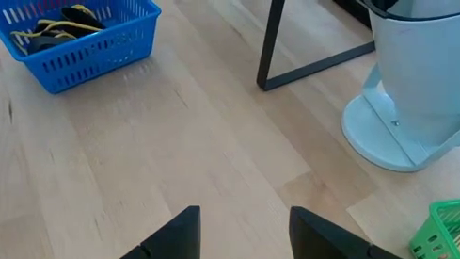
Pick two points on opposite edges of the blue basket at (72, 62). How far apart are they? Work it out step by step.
Actual size ≈ 14.3 cm
Edges: (7, 47), (151, 47)
Size in pixels = 151 - 7 = 144 px
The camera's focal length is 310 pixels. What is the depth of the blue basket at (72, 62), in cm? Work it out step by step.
Depth = focal length × actual size / size in pixels = 310 × 14.3 / 144 = 30.8 cm
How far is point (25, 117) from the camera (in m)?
0.306
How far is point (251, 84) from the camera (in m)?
0.360
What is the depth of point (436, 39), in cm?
19.1
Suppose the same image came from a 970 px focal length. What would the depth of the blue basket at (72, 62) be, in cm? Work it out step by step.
Depth = focal length × actual size / size in pixels = 970 × 14.3 / 144 = 96.3 cm
